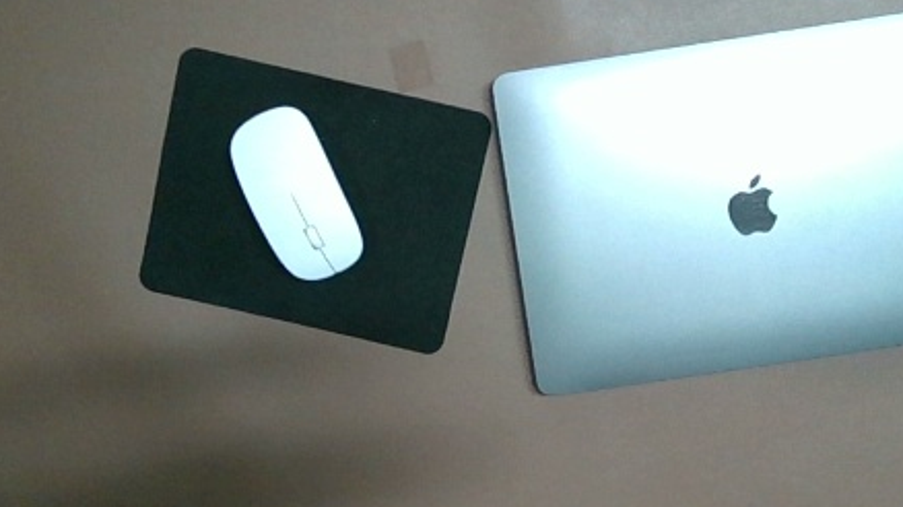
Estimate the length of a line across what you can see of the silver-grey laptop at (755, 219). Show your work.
True span ≈ 20.9 cm
Edges: (728, 39), (777, 361)
Span in pixels = √((777 − 728)² + (361 − 39)²) = 326 px
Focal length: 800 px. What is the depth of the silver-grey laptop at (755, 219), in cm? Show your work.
Depth = focal length × true span ÷ span in pixels = 800 × 20.9 ÷ 326 = 51.3 cm
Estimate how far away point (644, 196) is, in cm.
51.1
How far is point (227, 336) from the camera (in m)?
0.534
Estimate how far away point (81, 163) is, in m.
0.523
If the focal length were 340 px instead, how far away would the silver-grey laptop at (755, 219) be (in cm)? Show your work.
Depth = focal length × true span ÷ span in pixels = 340 × 20.9 ÷ 326 = 21.8 cm
